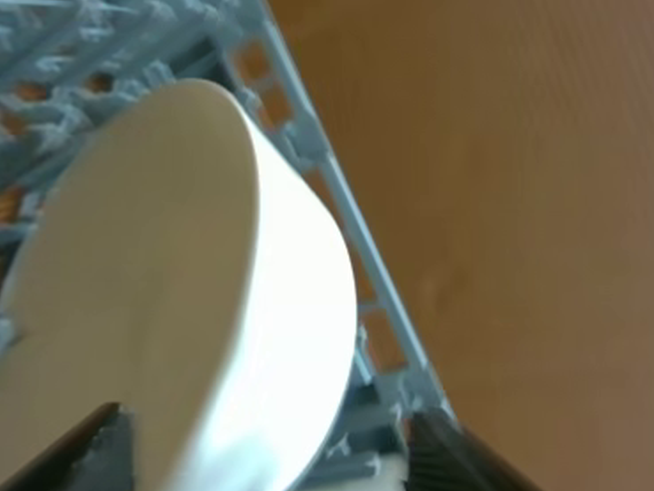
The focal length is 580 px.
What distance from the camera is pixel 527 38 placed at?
478mm

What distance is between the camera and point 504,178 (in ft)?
1.695

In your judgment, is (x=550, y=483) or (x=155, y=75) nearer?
(x=155, y=75)

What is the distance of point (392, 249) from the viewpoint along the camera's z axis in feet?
1.878

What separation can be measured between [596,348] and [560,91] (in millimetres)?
226

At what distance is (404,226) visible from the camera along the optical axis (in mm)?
561

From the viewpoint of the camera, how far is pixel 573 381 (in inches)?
21.67

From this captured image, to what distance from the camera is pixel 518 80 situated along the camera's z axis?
489mm

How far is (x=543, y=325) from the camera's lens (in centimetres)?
54.4

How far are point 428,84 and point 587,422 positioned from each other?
34.2cm

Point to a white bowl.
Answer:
(165, 298)

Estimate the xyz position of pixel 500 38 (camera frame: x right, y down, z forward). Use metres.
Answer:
(0.142, -0.172, 0.485)

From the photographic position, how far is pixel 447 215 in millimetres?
544

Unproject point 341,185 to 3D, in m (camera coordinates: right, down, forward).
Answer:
(0.008, -0.041, 0.388)

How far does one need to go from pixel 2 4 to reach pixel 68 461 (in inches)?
9.90

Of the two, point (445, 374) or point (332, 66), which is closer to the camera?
point (332, 66)

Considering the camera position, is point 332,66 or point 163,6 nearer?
point 163,6

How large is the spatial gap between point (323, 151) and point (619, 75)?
0.251m
